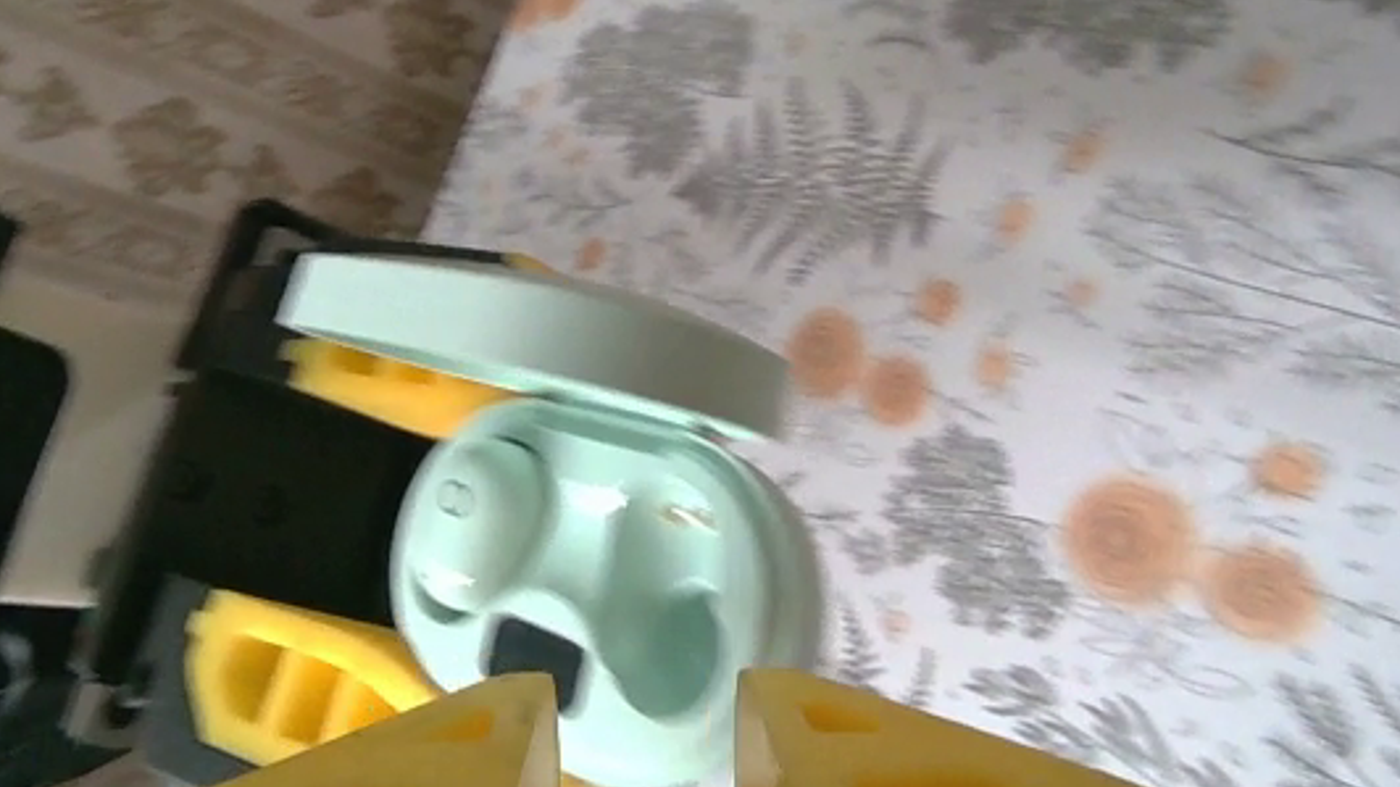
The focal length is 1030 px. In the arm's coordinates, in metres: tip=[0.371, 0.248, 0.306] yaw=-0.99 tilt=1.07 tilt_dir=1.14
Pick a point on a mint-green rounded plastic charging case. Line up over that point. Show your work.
Mint-green rounded plastic charging case: at (582, 538)
Spot straight below the gripper: (1369, 731)
Error right in the image ≈ -0.019 m
Error up in the image ≈ 0.021 m
Image right, in the arm's axes = (cos(yaw), sin(yaw)) = (cos(-0.99), sin(-0.99)) = (0.549, -0.836)
Image up, in the arm's axes = (-sin(yaw), cos(yaw)) = (0.836, 0.549)
Move = error right × image right + error up × image up = -0.019 × (0.549, -0.836) + 0.021 × (0.836, 0.549) = (0.007, 0.027) m
Goal = tip + move = (0.371, 0.248) + (0.007, 0.027) = (0.378, 0.275) m
Distance to move = √(0.007² + 0.027²) = 0.028 m
Lined up before the move (within 0.02 m)? 0.028 ≥ 0.02, so no
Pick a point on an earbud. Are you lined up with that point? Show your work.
Earbud: at (472, 522)
Spot straight below the gripper: (1369, 731)
Error right in the image ≈ -0.029 m
Error up in the image ≈ 0.023 m
Image right, in the arm's axes = (cos(yaw), sin(yaw)) = (cos(-0.99), sin(-0.99)) = (0.549, -0.836)
Image up, in the arm's axes = (-sin(yaw), cos(yaw)) = (0.836, 0.549)
Move = error right × image right + error up × image up = -0.029 × (0.549, -0.836) + 0.023 × (0.836, 0.549) = (0.003, 0.037) m
Goal = tip + move = (0.371, 0.248) + (0.003, 0.037) = (0.374, 0.285) m
Distance to move = √(0.003² + 0.037²) = 0.037 m
Lined up (within 0.02 m)? 0.037 ≥ 0.02, so no
